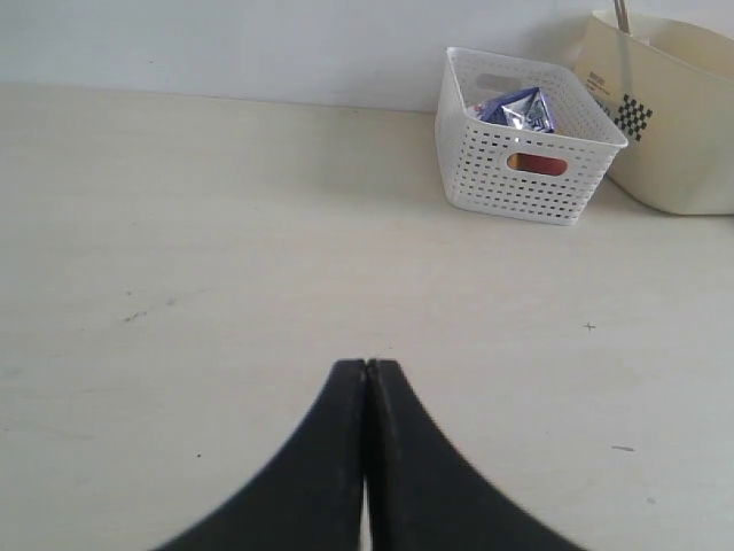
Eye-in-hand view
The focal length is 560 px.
Weighing pixel (699, 435) against pixel (587, 24) for camera distance, the nearer is pixel (699, 435).
The real-world distance between pixel (587, 24) and pixel (672, 323) is approximately 39.8 cm.
In this image, the depth of pixel (672, 323) is roughly 43.7 cm.
In this image, the depth of pixel (506, 183) is roughly 50.2 cm.
Pixel (506, 183) and pixel (699, 435) sit about 24.4 cm from each other.
